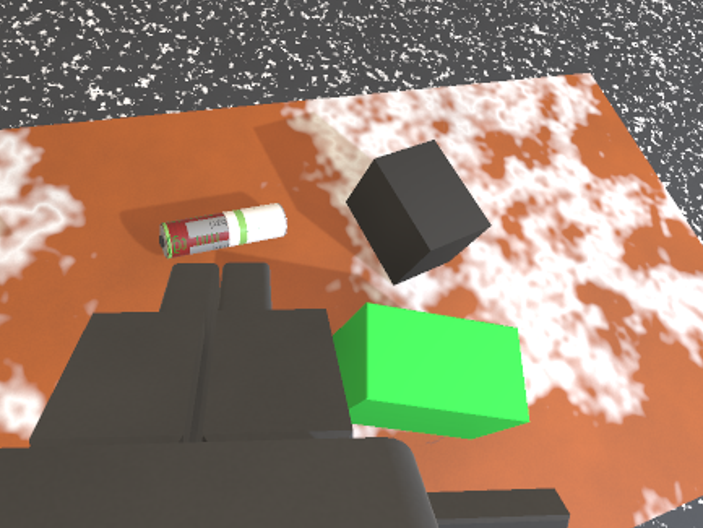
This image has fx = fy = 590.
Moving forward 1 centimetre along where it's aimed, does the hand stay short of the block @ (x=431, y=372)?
yes
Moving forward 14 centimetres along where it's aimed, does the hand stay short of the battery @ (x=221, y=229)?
no
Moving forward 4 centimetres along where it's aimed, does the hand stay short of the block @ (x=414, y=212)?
yes
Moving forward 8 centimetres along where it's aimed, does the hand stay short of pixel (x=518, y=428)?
no
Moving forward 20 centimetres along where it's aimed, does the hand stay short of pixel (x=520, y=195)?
no
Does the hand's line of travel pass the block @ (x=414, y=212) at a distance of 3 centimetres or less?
no
